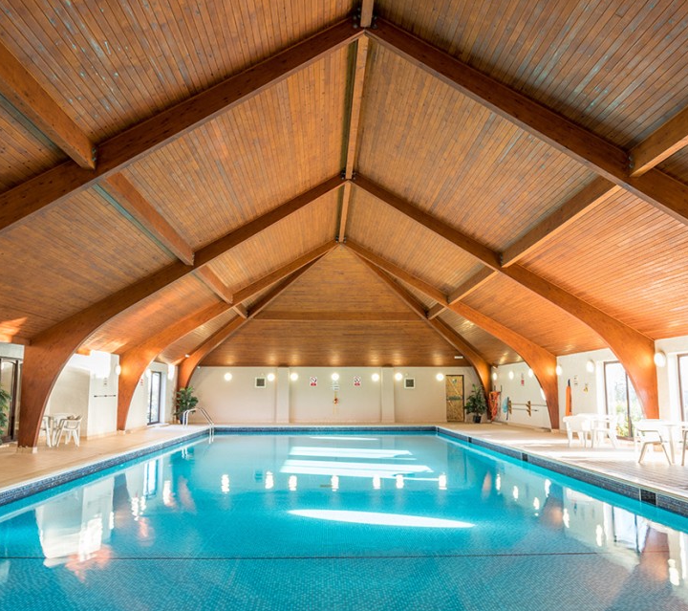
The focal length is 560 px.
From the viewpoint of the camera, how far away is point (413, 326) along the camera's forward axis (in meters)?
16.7

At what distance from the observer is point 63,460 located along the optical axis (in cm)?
840

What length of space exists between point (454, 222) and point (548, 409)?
22.5 feet

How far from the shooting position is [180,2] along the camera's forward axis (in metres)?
4.54

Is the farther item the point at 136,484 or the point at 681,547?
the point at 136,484

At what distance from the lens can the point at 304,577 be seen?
3.96 metres

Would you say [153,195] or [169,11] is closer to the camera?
[169,11]

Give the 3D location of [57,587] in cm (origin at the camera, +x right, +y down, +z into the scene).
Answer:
(-192, 189, 369)

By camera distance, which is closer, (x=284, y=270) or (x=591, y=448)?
(x=591, y=448)

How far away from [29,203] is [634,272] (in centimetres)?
767

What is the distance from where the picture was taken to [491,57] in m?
5.51

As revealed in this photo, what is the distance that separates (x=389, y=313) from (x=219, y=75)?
1104cm

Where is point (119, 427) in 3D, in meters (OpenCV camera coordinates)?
(-5.34, 2.92, 13.27)

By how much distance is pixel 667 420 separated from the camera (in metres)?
9.29

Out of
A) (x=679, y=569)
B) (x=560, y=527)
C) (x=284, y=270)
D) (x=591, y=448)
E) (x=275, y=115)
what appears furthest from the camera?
(x=284, y=270)

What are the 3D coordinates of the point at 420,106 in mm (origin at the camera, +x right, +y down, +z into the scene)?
(917, -2368, 6851)

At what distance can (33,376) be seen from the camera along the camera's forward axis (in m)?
9.42

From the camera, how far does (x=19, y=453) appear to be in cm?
907

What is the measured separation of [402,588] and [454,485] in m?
4.47

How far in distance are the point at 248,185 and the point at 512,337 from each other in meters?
8.12

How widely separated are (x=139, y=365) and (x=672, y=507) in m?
11.0

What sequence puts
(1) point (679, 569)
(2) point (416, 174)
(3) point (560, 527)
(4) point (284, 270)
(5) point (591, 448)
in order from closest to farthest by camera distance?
1. (1) point (679, 569)
2. (3) point (560, 527)
3. (2) point (416, 174)
4. (5) point (591, 448)
5. (4) point (284, 270)

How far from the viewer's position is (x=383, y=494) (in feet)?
23.5
